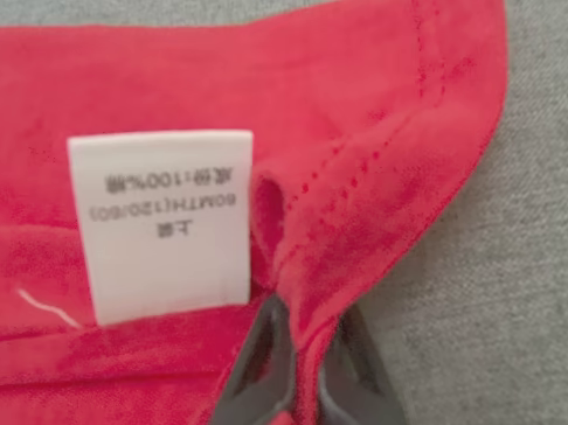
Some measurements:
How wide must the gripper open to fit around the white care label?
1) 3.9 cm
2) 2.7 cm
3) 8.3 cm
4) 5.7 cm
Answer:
2
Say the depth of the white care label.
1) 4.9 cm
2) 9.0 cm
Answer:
2
